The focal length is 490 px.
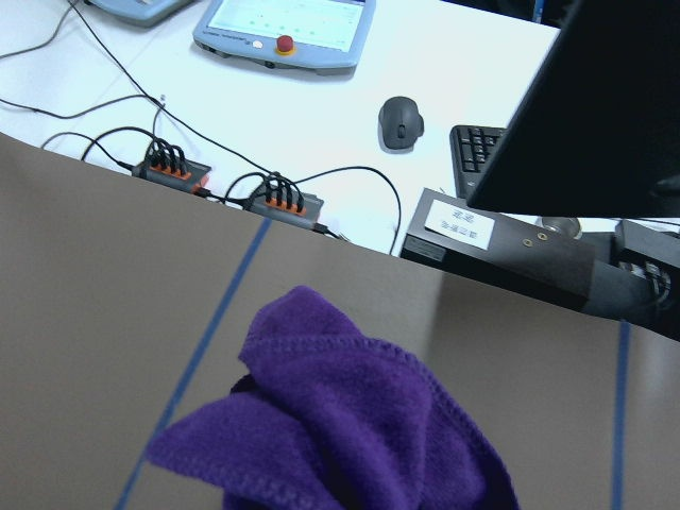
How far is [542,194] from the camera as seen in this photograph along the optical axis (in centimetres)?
51.0

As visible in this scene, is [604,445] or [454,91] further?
[454,91]

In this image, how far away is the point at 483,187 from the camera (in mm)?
510

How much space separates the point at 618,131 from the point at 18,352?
22.98 inches

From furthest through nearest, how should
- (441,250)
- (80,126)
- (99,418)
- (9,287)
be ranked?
(80,126)
(441,250)
(9,287)
(99,418)

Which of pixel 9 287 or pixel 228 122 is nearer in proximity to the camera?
pixel 9 287

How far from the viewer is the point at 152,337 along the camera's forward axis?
1.598 feet

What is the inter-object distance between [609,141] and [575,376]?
8.93 inches

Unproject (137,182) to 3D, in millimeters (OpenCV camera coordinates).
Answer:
(-244, -85, 588)

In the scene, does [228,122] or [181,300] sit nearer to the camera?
[181,300]

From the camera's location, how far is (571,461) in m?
0.444

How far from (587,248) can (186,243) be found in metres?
0.481

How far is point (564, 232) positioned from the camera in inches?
24.69

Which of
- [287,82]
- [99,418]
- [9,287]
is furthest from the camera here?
[287,82]

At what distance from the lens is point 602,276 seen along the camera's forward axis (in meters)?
0.598

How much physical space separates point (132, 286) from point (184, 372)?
0.115 meters

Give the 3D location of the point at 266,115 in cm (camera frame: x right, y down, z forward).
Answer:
(-12.2, -22.5, 79.9)

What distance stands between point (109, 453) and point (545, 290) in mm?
488

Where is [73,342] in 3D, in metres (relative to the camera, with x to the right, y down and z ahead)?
(-0.261, 0.087, 0.480)

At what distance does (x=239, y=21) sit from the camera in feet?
2.902

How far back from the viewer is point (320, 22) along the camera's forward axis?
0.892 m

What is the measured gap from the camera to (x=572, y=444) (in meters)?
0.452

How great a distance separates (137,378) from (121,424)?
42mm
